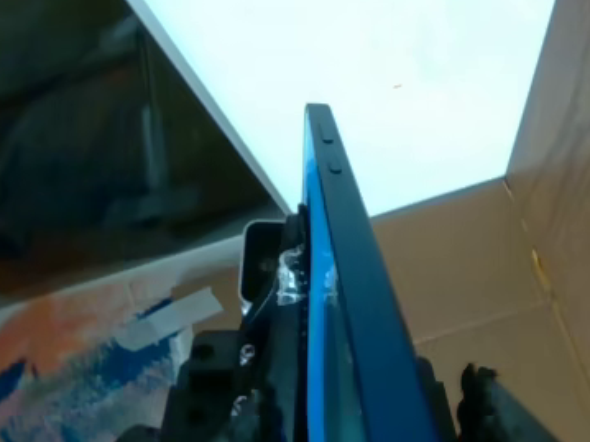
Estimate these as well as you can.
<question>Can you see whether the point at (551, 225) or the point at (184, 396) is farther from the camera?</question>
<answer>the point at (551, 225)</answer>
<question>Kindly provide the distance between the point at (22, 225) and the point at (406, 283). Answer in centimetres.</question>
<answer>68.9 cm</answer>
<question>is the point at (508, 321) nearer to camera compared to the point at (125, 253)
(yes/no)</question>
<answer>yes</answer>
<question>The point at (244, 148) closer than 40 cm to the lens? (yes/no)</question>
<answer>no</answer>
